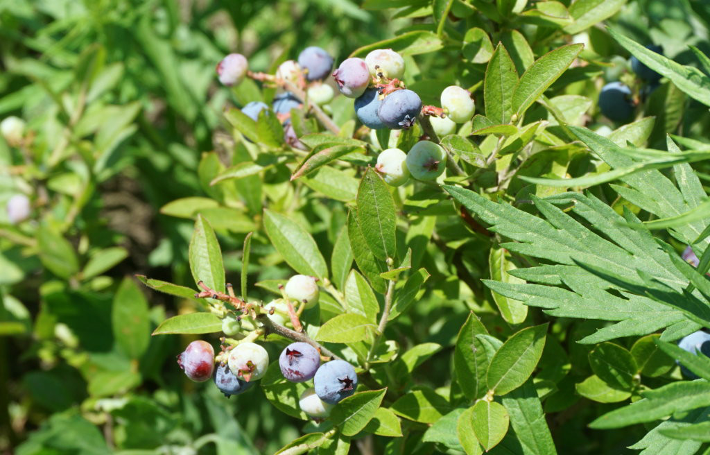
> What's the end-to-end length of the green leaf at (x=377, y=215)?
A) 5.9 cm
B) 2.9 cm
B)
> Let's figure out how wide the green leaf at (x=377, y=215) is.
1.2 cm
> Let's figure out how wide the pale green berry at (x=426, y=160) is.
1.2 cm
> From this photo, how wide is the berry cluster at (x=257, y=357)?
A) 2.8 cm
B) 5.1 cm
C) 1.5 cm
B)
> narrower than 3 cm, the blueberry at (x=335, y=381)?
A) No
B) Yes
B)
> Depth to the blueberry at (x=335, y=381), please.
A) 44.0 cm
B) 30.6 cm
B)
